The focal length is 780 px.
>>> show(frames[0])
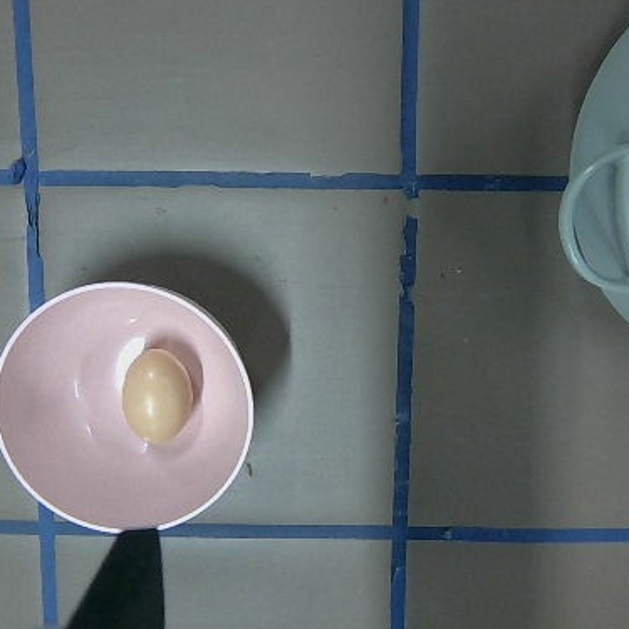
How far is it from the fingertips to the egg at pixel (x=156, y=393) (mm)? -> About 334 mm.
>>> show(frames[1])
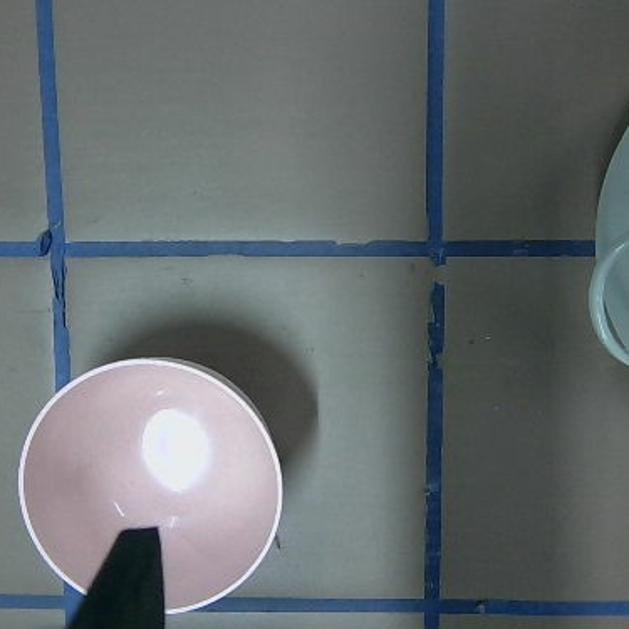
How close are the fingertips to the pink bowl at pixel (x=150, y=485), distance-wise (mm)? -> About 374 mm.
